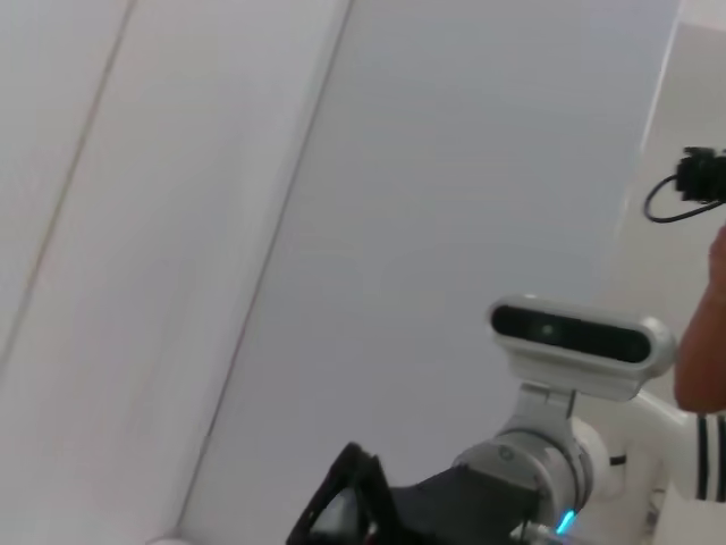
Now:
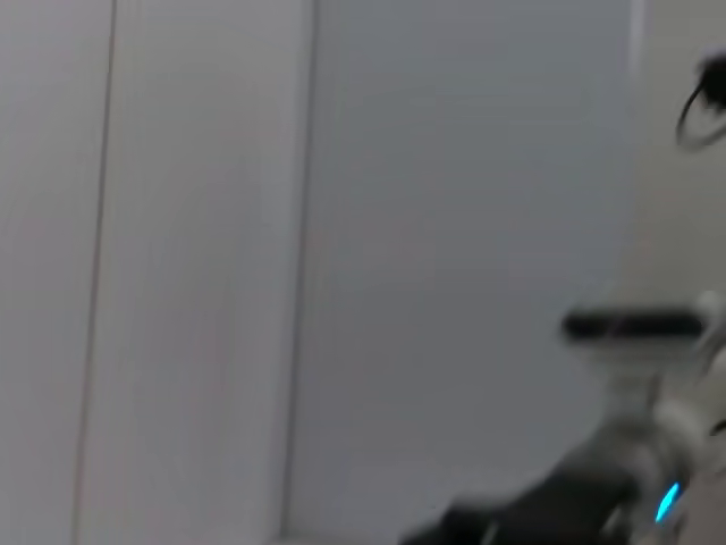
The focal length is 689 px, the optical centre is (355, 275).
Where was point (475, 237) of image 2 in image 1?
[434, 307]
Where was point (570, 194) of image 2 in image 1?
[535, 291]
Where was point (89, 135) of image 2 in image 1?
[81, 96]
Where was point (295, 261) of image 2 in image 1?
[248, 279]
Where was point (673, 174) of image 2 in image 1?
[622, 294]
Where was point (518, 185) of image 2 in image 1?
[489, 268]
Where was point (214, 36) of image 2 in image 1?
[237, 36]
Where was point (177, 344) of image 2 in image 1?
[105, 335]
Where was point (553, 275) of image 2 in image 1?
[498, 365]
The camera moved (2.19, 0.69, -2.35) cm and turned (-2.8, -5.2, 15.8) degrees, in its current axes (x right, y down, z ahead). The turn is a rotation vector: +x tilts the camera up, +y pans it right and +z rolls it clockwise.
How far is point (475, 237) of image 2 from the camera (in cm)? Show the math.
In image 1: (434, 307)
Lens distortion: small
Without the rotation = (434, 307) rotated by (2.8, 5.2, -15.8) degrees = (499, 242)
Parallax in x = 499 - 475 = 24 px
Pixels from centre = 499 - 355 = 144 px
Depth = (focal length × move right - pixels from centre × move ahead) / parallax = (689 × 2.19 - 144 × (-2.35)) / 24 = (1508.91 - (-338.4)) / 24 = 1847.31 / 24 = 77.0 cm
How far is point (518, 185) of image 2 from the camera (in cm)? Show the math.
In image 1: (489, 268)
Lens distortion: small
Without the rotation = (489, 268) rotated by (2.8, 5.2, -15.8) degrees = (543, 188)
Parallax in x = 543 - 518 = 25 px
Pixels from centre = 543 - 355 = 188 px
Depth = (focal length × move right - pixels from centre × move ahead) / parallax = (689 × 2.19 - 188 × (-2.35)) / 25 = (1508.91 - (-441.8)) / 25 = 1950.71 / 25 = 78.0 cm
